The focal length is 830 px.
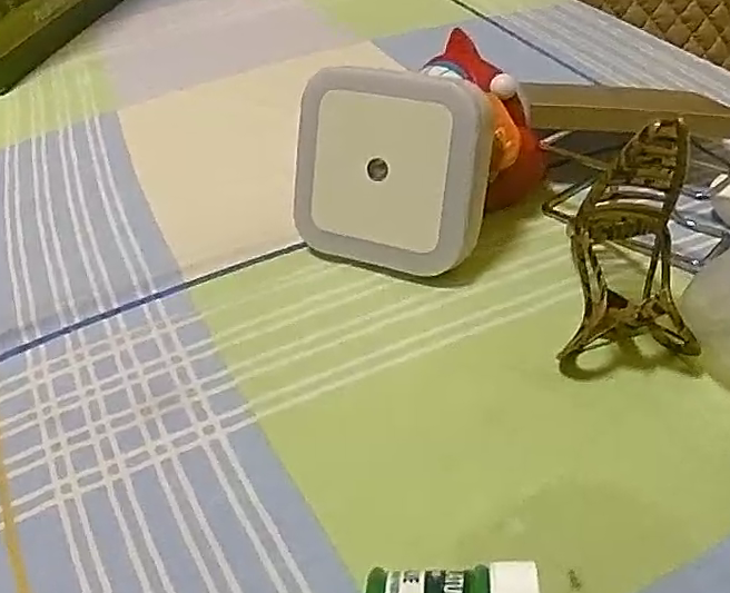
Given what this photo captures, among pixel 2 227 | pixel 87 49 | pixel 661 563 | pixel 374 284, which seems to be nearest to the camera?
pixel 661 563

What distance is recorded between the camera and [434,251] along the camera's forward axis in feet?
0.881

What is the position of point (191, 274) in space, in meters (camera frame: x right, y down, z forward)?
(-0.061, -0.009, 0.291)

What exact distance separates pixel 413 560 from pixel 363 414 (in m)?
0.052

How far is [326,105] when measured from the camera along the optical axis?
27.5 centimetres

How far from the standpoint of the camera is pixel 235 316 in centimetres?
27.0

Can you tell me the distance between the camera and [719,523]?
186mm

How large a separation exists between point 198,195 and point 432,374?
146 mm

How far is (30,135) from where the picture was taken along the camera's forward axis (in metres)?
0.410

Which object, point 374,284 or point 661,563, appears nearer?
point 661,563

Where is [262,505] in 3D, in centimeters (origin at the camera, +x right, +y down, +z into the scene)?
(-2.7, 5.2, 20.6)

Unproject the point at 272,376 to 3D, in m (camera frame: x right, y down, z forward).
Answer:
(-0.028, 0.023, 0.246)

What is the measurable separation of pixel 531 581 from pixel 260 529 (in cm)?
8.2

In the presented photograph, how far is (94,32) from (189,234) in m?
0.300

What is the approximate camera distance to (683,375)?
23.0 cm

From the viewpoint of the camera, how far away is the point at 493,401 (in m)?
0.228

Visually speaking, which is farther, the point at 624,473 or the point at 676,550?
the point at 624,473

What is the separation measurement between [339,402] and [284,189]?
0.126 m

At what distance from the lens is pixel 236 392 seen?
24.1 centimetres

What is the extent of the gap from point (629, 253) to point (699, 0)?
0.674 metres

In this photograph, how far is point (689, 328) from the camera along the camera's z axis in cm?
23.8

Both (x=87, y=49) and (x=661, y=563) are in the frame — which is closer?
(x=661, y=563)

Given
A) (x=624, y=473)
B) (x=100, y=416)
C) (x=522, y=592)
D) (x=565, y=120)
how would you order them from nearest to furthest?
(x=522, y=592)
(x=624, y=473)
(x=100, y=416)
(x=565, y=120)
